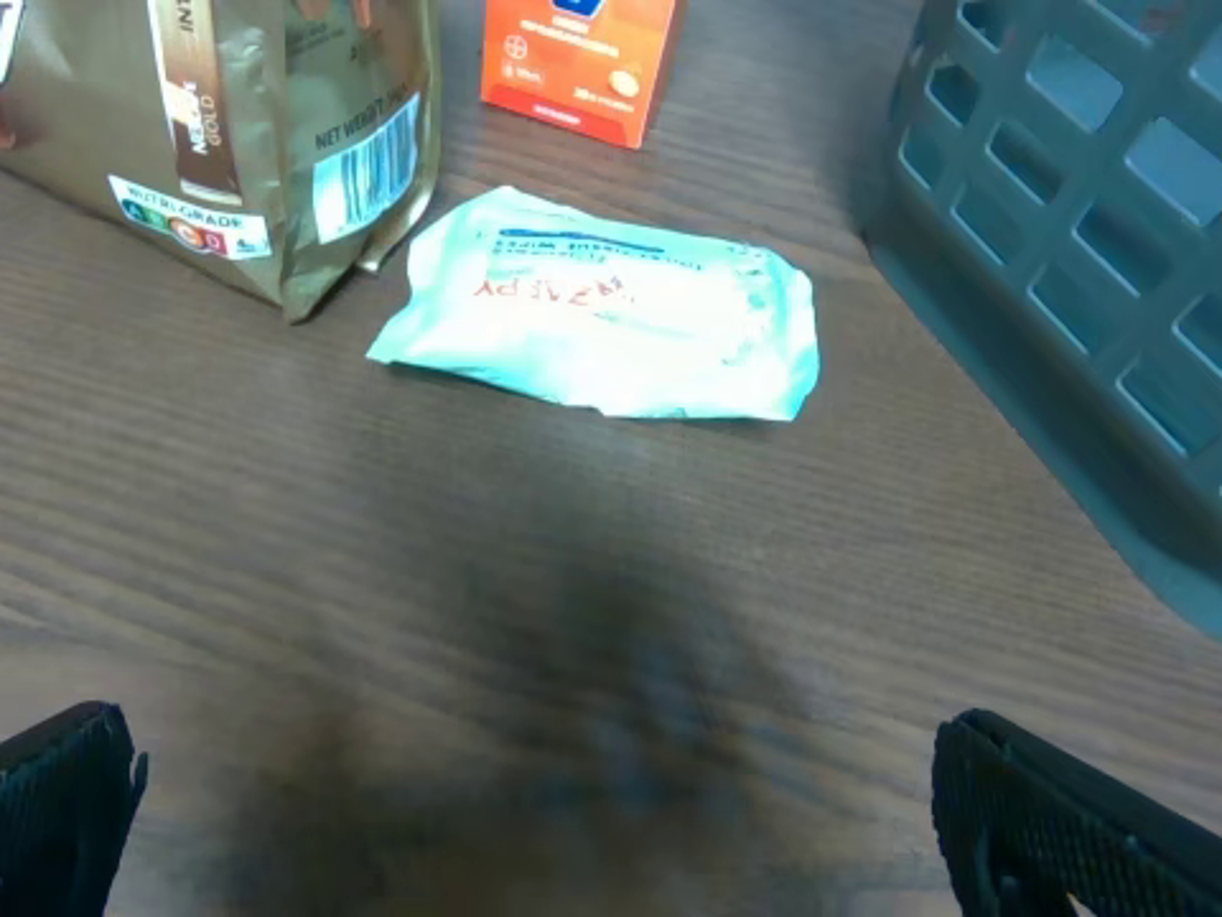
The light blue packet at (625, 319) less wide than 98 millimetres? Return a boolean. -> True
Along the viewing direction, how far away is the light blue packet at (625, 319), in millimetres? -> Approx. 234 millimetres
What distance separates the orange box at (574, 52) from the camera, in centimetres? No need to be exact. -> Approx. 30 centimetres
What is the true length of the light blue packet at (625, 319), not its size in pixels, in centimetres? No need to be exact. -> Approx. 13 centimetres
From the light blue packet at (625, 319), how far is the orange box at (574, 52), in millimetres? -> Approx. 129 millimetres
